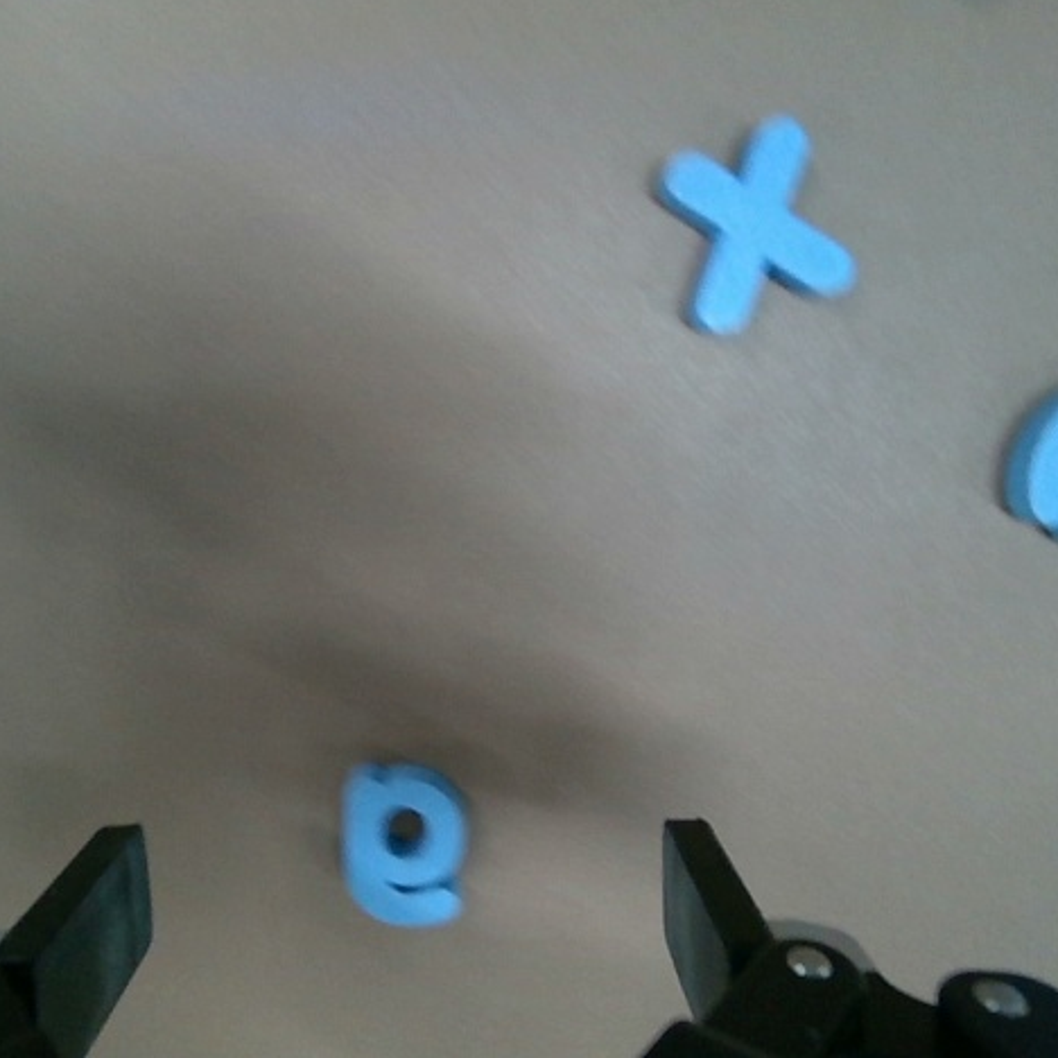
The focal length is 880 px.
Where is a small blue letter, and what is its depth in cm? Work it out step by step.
Position in the image: (399, 878)
Edge pixels: (404, 765), (404, 925)
Size in pixels = 925 - 765 = 160 px
Real size ≈ 3.4 cm
Distance = focal length · real size / size in pixels = 880 · 3.4 / 160 = 18.7 cm
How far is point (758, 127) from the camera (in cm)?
15.8
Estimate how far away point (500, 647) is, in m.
0.176
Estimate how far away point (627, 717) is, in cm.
17.8
